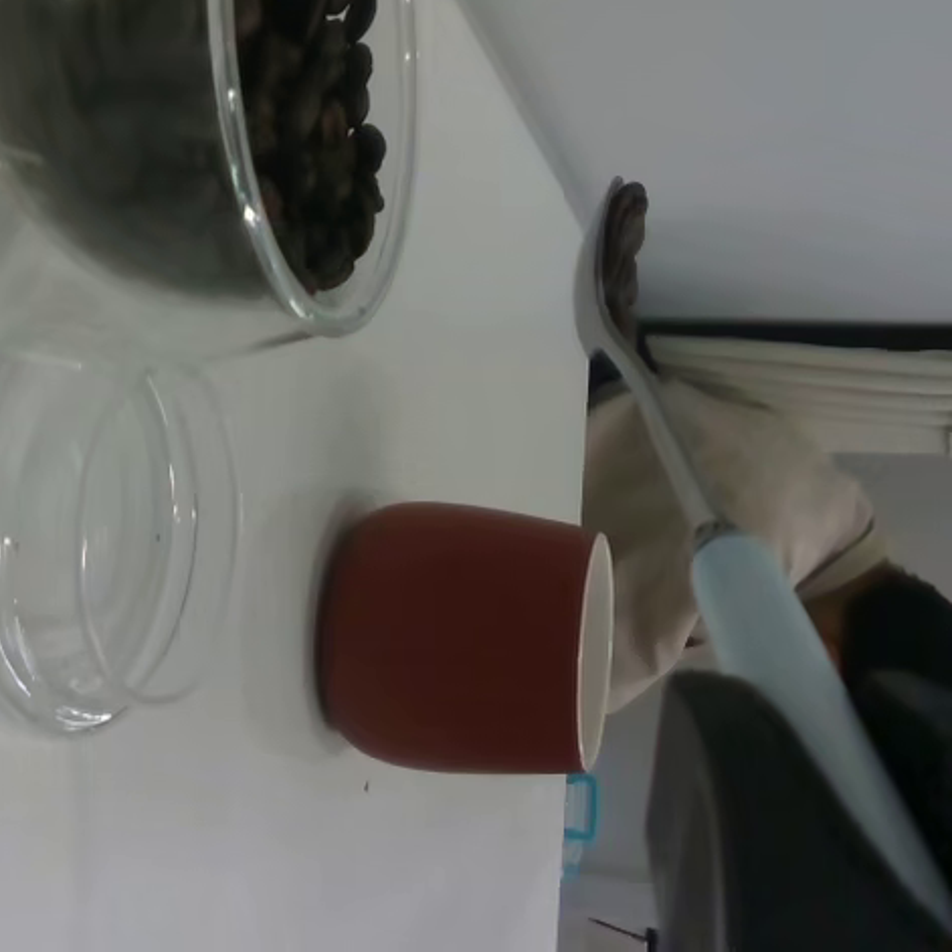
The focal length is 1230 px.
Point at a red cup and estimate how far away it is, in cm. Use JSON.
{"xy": [463, 617], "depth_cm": 39.2}
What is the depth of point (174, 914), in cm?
32.9
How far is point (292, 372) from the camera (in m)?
0.388
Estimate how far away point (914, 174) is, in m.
0.799
